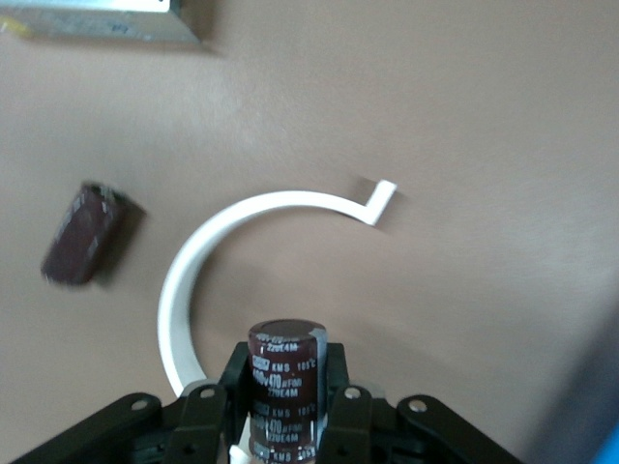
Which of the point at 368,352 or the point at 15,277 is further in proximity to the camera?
the point at 15,277

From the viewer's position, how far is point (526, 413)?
22.3 centimetres

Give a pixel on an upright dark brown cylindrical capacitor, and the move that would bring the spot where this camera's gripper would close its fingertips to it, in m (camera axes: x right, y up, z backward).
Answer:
(285, 371), offset (0.001, 0.016, 0.036)

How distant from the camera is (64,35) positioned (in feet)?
0.773

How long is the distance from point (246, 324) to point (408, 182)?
13.4 centimetres

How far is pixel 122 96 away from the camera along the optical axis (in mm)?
236

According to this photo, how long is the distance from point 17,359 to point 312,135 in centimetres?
25.8

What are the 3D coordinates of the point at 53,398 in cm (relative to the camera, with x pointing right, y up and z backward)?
(-18.2, -11.5, -26.2)

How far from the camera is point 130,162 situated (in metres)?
0.240

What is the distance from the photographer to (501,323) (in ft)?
0.724

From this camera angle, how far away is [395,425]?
0.110 meters

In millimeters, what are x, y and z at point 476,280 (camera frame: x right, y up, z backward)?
(96, -26, -220)

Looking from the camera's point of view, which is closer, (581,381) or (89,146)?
(581,381)

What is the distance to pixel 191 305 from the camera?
243 millimetres

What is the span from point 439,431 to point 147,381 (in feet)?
0.710

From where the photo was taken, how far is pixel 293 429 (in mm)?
129

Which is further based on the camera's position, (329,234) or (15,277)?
(15,277)

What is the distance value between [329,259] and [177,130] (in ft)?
0.409
